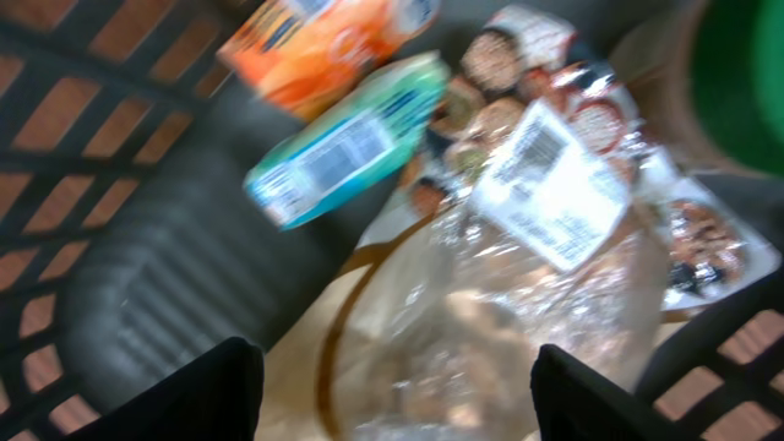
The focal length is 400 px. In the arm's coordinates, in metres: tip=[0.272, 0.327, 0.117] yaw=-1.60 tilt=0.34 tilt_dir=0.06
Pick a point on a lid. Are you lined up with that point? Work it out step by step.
Lid: at (739, 47)
Going straight down, the gripper lands at: (393, 308)
Error right in the picture ≈ 0.088 m
Error up in the picture ≈ 0.079 m
Picture right, in the arm's axes = (cos(yaw), sin(yaw)) = (cos(-1.60), sin(-1.60)) = (-0.029, -1.000)
Picture up, in the arm's axes = (-sin(yaw), cos(yaw)) = (1.000, -0.029)
Move = error right × picture right + error up × picture up = 0.088 × (-0.029, -1.000) + 0.079 × (1.000, -0.029) = (0.076, -0.090) m
New position = tip + move = (0.272, 0.327) + (0.076, -0.090) = (0.348, 0.237) m
Length of the move = √(0.076² + (-0.090)²) = 0.118 m
Lined up (within 0.02 m)? 0.118 ≥ 0.02, so no
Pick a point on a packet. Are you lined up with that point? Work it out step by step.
Packet: at (355, 146)
Going straight down, the gripper lands at: (393, 308)
Error right in the picture ≈ -0.013 m
Error up in the picture ≈ 0.054 m
Picture right, in the arm's axes = (cos(yaw), sin(yaw)) = (cos(-1.60), sin(-1.60)) = (-0.029, -1.000)
Picture up, in the arm's axes = (-sin(yaw), cos(yaw)) = (1.000, -0.029)
Move = error right × picture right + error up × picture up = -0.013 × (-0.029, -1.000) + 0.054 × (1.000, -0.029) = (0.054, 0.011) m
New position = tip + move = (0.272, 0.327) + (0.054, 0.011) = (0.326, 0.338) m
Length of the move = √(0.054² + 0.011²) = 0.055 m
Lined up (within 0.02 m)? 0.055 ≥ 0.02, so no
